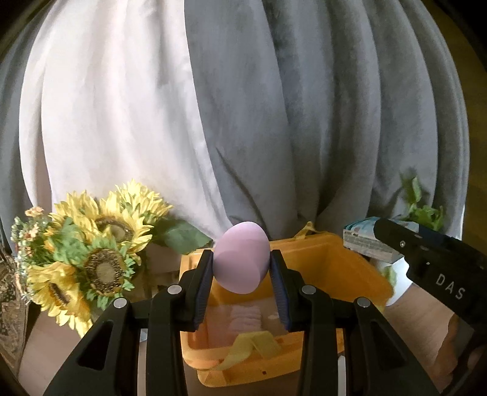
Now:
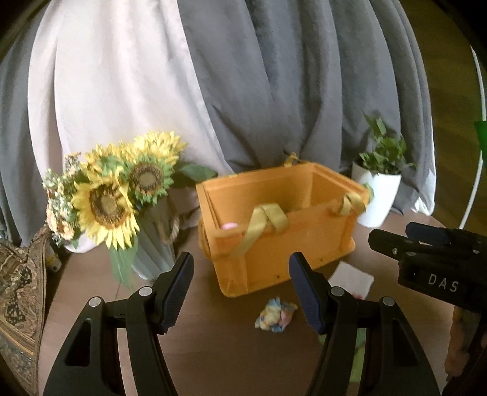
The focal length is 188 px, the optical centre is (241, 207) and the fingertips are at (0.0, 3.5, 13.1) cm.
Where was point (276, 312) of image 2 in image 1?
out of view
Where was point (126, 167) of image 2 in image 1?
[81, 251]
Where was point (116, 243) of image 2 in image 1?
[77, 328]
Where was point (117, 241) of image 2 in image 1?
[77, 328]
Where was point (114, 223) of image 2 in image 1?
[74, 312]
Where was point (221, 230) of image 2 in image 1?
[195, 352]
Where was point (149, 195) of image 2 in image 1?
[106, 297]
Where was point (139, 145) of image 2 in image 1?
[111, 206]
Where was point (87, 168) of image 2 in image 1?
[44, 238]
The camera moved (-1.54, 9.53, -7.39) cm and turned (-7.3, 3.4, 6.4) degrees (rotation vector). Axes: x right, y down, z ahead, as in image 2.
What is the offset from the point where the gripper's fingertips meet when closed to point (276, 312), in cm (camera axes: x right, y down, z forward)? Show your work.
In image 1: out of view, so can't triangulate
Depth by eye ≈ 21.9 cm
Right of the camera ≈ 4.5 cm
Down from the camera ≈ 13.9 cm
Offset = (right, down, depth) - fingertips = (4.5, 13.9, 21.9) - (0.0, 3.5, 13.1) = (4.5, 10.4, 8.8) cm
Between the fingers? no
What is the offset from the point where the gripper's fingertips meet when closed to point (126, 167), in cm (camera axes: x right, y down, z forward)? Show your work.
In image 1: (81, 251)
Lens distortion: too large to triangulate
Depth by eye ≈ 19.8 cm
Right of the camera ≈ -14.3 cm
Down from the camera ≈ -4.9 cm
Offset = (right, down, depth) - fingertips = (-14.3, -4.9, 19.8) - (0.0, 3.5, 13.1) = (-14.3, -8.4, 6.7) cm
Between the fingers? no
